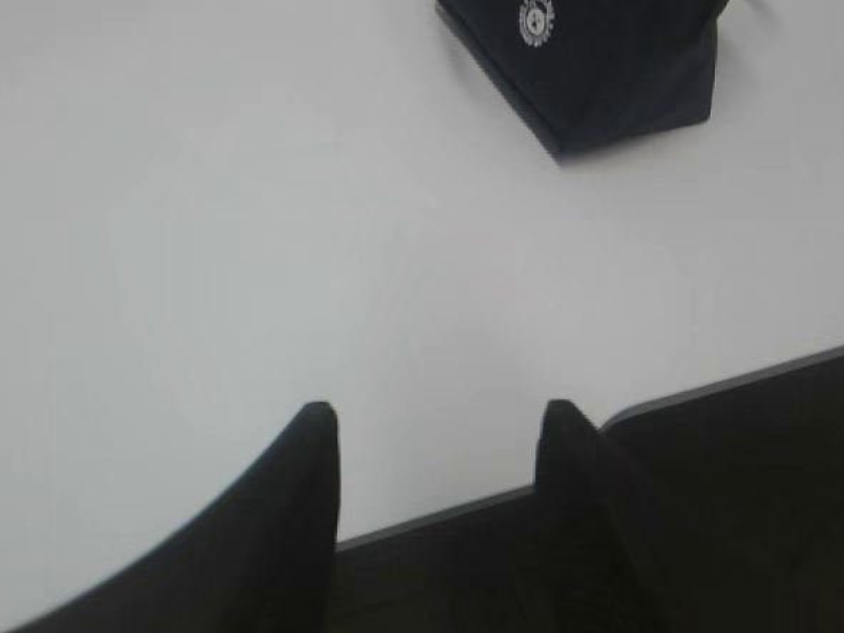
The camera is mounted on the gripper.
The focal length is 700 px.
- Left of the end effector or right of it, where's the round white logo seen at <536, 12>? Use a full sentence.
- To bring the tool in line with the round white logo seen at <536, 12>, nudge it right.
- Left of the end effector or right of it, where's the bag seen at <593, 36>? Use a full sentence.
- To bring the tool in line with the bag seen at <593, 36>, nudge it right.
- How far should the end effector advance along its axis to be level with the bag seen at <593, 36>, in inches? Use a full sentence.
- Depth-wise, along the approach, the bag seen at <593, 36> lies in front of the fingers by 13.2 inches.
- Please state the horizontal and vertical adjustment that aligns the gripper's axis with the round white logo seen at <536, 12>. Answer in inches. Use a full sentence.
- To line the gripper up with the round white logo seen at <536, 12> in its own frame, it should move 2.6 inches to the right and 2.5 inches up.
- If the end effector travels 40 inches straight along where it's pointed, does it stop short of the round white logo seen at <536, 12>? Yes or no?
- no
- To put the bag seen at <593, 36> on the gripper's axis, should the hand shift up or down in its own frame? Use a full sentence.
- For pointing at the bag seen at <593, 36>, the required vertical shift in gripper coordinates is up.
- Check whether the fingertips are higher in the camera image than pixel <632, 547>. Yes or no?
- Yes.
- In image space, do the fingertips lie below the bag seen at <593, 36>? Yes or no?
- Yes.
